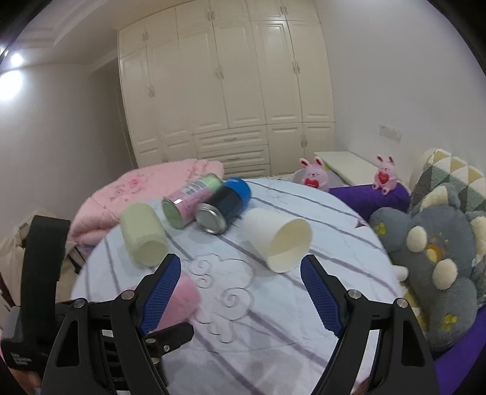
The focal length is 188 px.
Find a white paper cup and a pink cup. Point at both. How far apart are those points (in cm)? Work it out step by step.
White paper cup: at (279, 240), depth: about 21.2 cm
Pink cup: at (182, 301), depth: about 16.4 cm
Difference across the image: about 11.7 cm
Depth difference = 21.2 - 16.4 = 4.8 cm
Straight-line distance = sqrt(difference across the image^2 + depth difference^2) = sqrt(11.7^2 + 4.8^2) = 12.6 cm
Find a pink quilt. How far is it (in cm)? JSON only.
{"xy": [146, 188], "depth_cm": 106.0}
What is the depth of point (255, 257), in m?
0.261
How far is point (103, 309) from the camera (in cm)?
6.1
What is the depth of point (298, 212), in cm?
34.4
